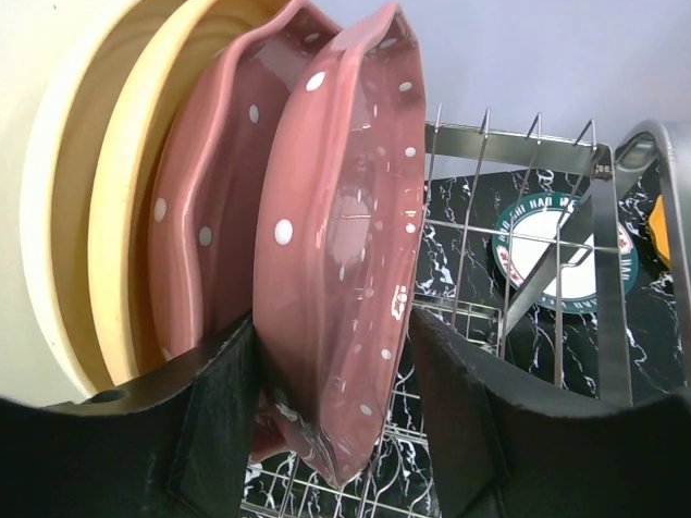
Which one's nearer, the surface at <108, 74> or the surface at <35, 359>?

the surface at <108, 74>

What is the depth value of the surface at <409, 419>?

about 538 millimetres

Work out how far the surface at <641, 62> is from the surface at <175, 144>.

about 643 millimetres

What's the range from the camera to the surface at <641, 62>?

about 541 millimetres

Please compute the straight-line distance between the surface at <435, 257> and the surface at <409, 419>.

about 240 millimetres

